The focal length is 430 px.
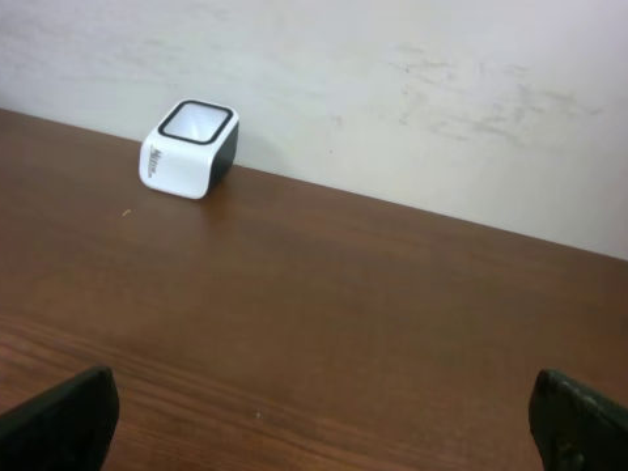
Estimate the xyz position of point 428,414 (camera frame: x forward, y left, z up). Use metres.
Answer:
(0.308, -0.084, -0.131)

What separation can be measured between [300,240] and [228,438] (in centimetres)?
25.9

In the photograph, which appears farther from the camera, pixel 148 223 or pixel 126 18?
pixel 126 18

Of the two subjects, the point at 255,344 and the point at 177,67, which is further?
the point at 177,67

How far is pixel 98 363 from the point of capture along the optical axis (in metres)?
0.30

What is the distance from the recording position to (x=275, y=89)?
59.5cm

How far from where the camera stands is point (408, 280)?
460 millimetres

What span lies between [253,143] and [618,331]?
51.9 centimetres

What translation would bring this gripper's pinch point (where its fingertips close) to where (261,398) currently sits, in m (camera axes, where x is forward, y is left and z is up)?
(0.201, 0.038, -0.079)

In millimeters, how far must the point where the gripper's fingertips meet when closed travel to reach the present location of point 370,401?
235

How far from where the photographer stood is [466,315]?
1.383ft

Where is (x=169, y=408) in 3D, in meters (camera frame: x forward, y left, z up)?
(0.277, 0.094, -0.113)

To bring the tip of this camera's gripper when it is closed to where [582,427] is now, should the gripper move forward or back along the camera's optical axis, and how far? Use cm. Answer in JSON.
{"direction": "back", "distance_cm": 1.9}

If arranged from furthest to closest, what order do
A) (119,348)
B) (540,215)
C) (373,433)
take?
(540,215) → (119,348) → (373,433)

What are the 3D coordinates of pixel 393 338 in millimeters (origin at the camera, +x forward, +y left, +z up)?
(374, -70, -91)

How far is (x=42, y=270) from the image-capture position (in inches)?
14.58

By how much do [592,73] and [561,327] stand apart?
318 millimetres

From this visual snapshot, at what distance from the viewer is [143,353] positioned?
311 mm

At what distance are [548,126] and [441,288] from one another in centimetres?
27.9

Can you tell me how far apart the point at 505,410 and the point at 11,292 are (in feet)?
1.32

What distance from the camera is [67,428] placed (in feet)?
0.26

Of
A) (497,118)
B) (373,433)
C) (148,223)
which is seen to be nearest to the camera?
(373,433)

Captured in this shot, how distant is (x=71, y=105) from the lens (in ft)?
2.19

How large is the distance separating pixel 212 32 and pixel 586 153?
1.737 ft

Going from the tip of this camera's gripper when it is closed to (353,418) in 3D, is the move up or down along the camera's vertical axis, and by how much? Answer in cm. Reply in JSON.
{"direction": "down", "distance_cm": 9.3}

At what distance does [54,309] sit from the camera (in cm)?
33.3

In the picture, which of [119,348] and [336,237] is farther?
[336,237]
